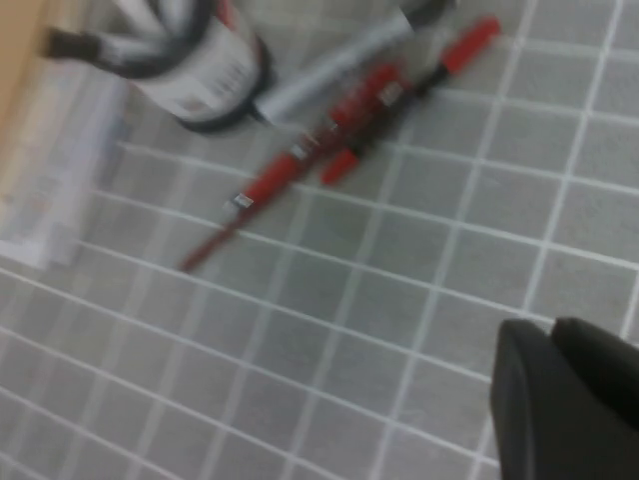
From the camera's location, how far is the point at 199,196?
1.378 feet

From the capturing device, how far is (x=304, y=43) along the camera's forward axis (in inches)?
16.67

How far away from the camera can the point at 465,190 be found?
0.355 m

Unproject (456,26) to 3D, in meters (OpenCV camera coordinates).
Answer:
(0.092, -0.140, 0.386)

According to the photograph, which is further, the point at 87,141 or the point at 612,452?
the point at 87,141

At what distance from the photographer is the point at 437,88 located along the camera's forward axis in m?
0.378

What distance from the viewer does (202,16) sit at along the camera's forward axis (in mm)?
339

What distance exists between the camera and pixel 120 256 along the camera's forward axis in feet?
1.421

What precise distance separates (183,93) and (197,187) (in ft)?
0.253

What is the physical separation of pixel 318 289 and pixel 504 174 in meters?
0.129

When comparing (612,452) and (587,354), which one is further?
(587,354)

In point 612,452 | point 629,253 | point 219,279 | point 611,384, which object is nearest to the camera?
point 612,452

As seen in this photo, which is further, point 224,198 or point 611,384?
point 224,198

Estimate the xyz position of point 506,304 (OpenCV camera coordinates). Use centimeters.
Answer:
(10.7, 3.2, 33.1)

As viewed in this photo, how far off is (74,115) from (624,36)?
36.3 centimetres

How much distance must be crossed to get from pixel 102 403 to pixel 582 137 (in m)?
0.344

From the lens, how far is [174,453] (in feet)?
1.255

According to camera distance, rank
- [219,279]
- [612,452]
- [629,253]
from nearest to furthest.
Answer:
[612,452] < [629,253] < [219,279]

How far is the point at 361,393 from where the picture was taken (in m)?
0.347

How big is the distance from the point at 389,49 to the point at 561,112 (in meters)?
0.114

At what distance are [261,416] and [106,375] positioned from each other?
0.120 meters

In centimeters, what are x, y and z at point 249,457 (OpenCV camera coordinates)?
(-3.7, 12.7, 36.4)

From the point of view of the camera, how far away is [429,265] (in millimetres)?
351
